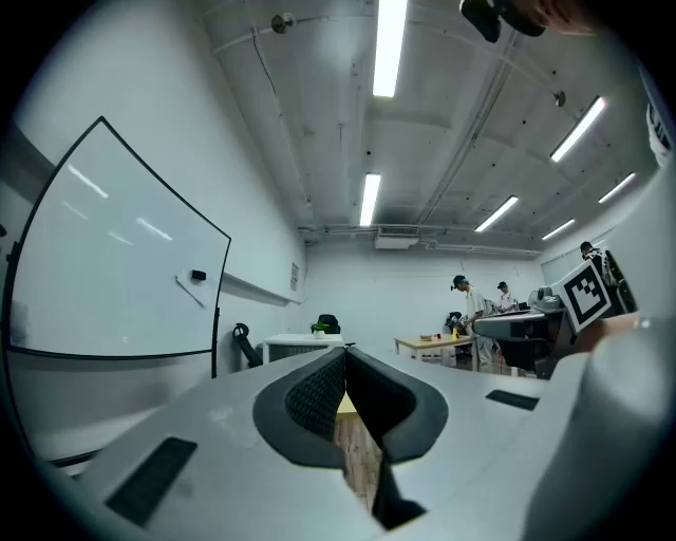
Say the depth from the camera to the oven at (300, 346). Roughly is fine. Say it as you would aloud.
Seventy-seven centimetres
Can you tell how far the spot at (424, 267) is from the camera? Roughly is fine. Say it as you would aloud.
Three hundred seventy-one centimetres
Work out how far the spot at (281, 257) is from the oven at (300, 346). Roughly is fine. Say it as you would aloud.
One hundred ninety-five centimetres
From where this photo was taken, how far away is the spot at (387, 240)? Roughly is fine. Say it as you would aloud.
Three hundred forty-one centimetres
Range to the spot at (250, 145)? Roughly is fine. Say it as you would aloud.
One hundred forty centimetres
